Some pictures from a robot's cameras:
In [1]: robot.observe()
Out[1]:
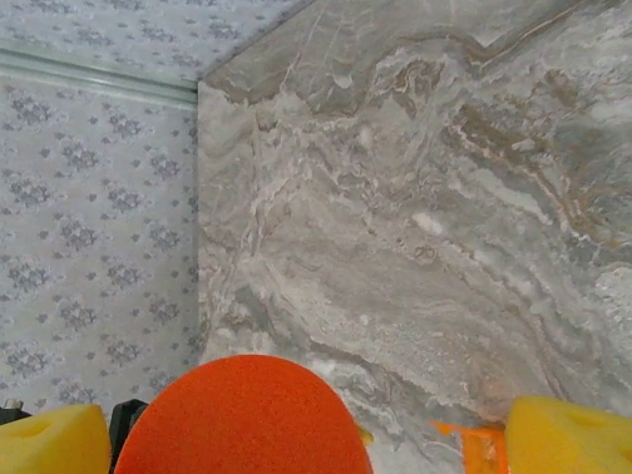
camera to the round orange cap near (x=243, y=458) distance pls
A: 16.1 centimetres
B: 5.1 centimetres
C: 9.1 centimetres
C
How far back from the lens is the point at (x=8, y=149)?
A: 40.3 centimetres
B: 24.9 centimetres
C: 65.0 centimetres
C
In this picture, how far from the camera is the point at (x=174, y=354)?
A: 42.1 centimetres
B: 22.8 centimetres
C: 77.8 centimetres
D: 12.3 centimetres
C
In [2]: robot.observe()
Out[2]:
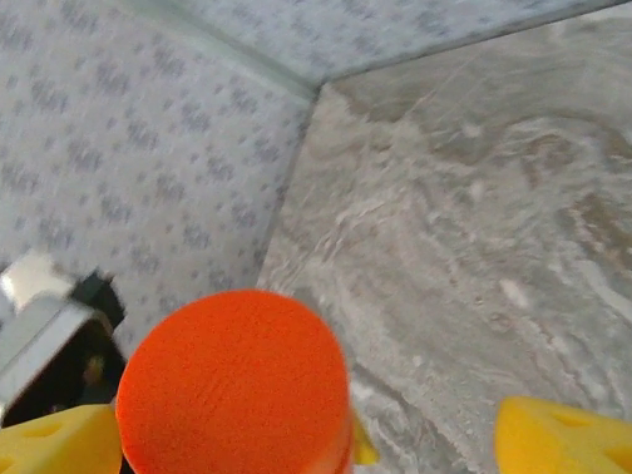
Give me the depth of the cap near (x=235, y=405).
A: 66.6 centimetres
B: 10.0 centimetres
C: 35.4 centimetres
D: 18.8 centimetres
B
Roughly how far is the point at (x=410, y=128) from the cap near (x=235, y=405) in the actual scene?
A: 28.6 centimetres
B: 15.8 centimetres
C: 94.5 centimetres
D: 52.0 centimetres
D
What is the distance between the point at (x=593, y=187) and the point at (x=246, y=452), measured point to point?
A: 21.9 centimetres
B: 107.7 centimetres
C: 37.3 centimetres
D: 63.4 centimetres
C
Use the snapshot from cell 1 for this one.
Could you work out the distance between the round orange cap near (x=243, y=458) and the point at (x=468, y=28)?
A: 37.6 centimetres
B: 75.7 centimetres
A
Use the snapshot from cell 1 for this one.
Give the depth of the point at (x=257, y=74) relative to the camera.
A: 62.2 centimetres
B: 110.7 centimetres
A
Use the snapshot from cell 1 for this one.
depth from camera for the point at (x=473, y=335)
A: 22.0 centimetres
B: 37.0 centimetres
B
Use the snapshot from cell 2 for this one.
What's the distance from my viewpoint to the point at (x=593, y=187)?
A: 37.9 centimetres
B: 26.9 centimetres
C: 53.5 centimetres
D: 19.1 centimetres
A
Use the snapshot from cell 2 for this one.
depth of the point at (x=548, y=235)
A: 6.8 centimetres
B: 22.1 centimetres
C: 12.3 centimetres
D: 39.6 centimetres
D
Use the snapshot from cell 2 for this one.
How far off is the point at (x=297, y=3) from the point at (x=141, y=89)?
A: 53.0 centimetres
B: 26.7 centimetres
B
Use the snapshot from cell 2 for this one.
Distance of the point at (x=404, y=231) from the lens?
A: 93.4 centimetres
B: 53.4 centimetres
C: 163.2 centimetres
B
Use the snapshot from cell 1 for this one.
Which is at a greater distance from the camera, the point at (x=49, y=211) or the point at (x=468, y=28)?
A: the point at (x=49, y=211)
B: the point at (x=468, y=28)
A
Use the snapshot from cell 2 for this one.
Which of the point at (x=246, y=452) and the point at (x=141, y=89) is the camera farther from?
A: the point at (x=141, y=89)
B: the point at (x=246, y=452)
A
